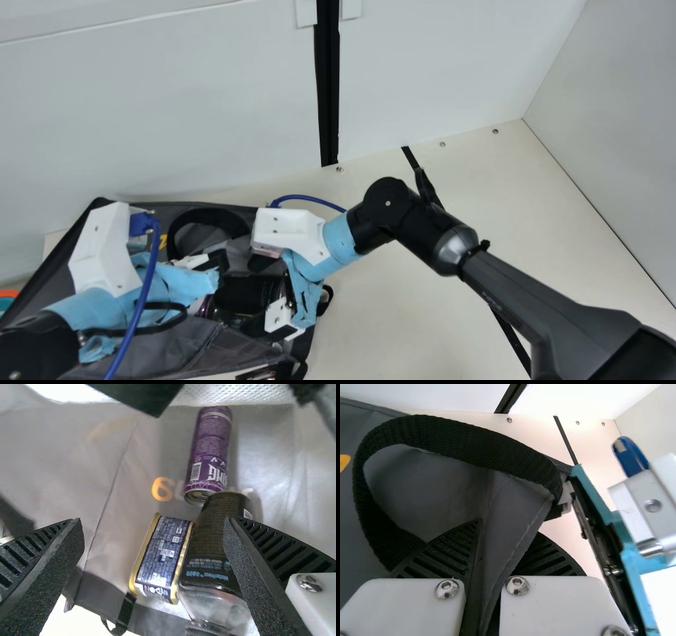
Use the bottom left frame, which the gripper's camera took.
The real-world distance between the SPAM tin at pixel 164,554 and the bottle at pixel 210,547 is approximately 5.0 cm.
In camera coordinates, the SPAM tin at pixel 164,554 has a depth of 22.3 cm.
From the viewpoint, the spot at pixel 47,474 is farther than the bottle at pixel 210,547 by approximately 16.9 cm.
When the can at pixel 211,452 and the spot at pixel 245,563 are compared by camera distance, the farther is the can at pixel 211,452.
